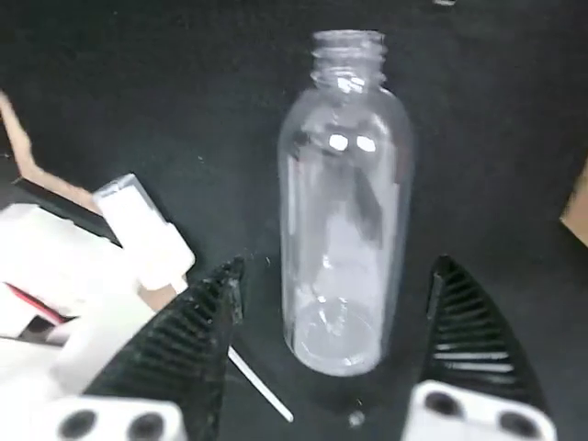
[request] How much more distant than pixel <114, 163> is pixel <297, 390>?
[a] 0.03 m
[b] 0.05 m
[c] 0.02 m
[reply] [b]
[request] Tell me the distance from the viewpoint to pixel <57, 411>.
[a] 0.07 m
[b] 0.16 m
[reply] [a]
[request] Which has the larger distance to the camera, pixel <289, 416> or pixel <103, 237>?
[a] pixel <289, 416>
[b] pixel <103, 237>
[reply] [a]
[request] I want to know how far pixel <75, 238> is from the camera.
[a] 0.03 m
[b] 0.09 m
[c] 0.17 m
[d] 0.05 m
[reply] [c]
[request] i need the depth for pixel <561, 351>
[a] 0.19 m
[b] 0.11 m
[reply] [a]
